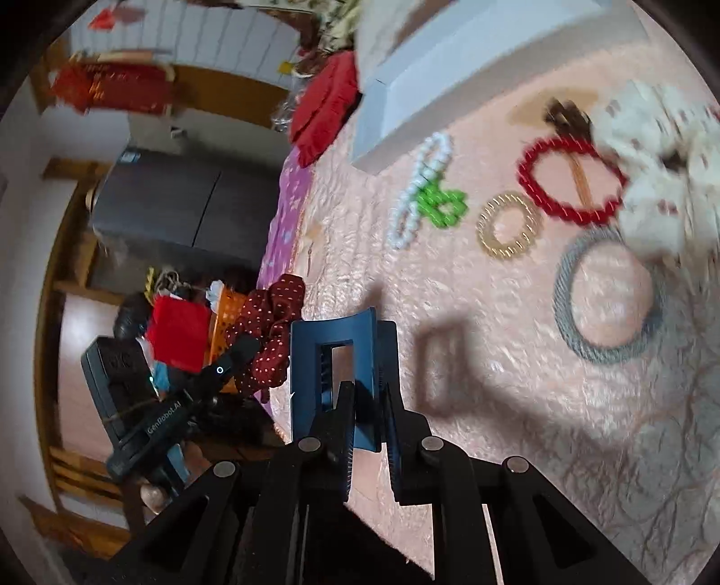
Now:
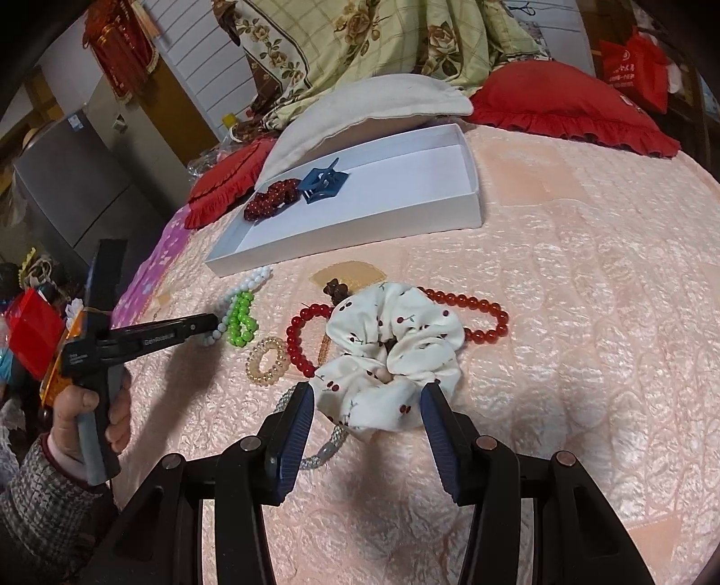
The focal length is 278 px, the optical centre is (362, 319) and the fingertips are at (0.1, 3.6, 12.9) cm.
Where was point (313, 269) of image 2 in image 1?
[502, 113]
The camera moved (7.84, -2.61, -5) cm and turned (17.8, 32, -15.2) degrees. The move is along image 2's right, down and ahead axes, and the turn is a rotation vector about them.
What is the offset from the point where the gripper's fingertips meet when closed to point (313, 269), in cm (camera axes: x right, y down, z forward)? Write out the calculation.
In image 1: (502, 113)
Lens distortion: too large to triangulate
Depth by eye ~ 26.2 cm
Right of the camera = (x - centre x) * depth / focal length = (313 - 362) * 26.2 / 278 = -4.6 cm
Down from the camera = (y - centre y) * depth / focal length = (269 - 319) * 26.2 / 278 = -4.7 cm
Offset = (right, down, depth) - fingertips = (-4.6, -4.7, 26.2) - (0.1, 3.6, 12.9) = (-4.7, -8.3, 13.3) cm
Is that point where the fingertips would close? no
